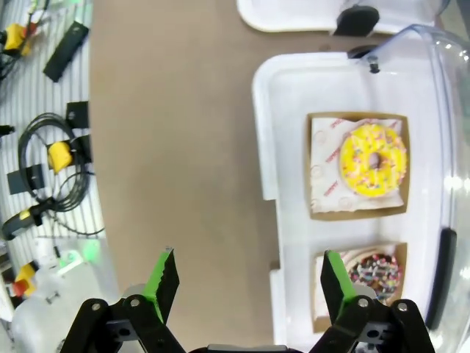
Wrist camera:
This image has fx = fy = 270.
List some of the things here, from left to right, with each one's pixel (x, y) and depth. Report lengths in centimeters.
- coiled black cable: [55, 220], 54.3 cm
- coiled black cable: [76, 194], 52.4 cm
- white plastic tray: [264, 15], 30.3 cm
- white plastic tray: [286, 88], 32.5 cm
- cardboard box: [321, 320], 35.9 cm
- yellow donut: [373, 158], 30.3 cm
- chocolate sprinkle donut: [382, 273], 31.1 cm

